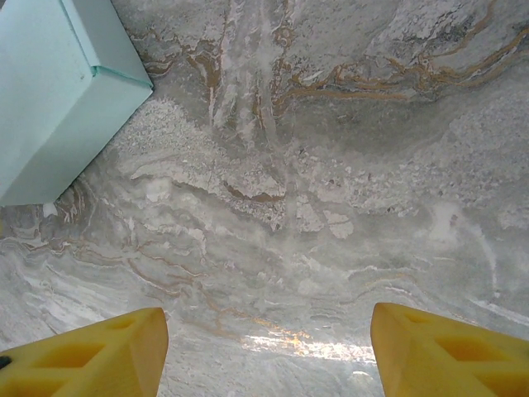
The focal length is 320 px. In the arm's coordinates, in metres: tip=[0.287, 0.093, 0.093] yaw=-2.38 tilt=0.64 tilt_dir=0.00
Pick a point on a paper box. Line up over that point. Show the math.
Paper box: at (74, 78)
Spot straight below the gripper: (343, 265)
Error right in the picture ~ -0.141 m
Error up in the picture ~ 0.106 m
Picture right, in the arm's axes = (cos(yaw), sin(yaw)) = (cos(-2.38), sin(-2.38)) = (-0.724, -0.690)
Picture up, in the arm's axes = (-sin(yaw), cos(yaw)) = (0.690, -0.724)
Move = error right * picture right + error up * picture up = -0.141 * (-0.724, -0.690) + 0.106 * (0.690, -0.724) = (0.175, 0.021) m
Target = tip + move = (0.287, 0.093) + (0.175, 0.021) = (0.462, 0.114) m
Length of the move = sqrt(0.175**2 + 0.021**2) = 0.176 m
Lined up before moving (within 0.02 m)? 0.176 >= 0.02, so no
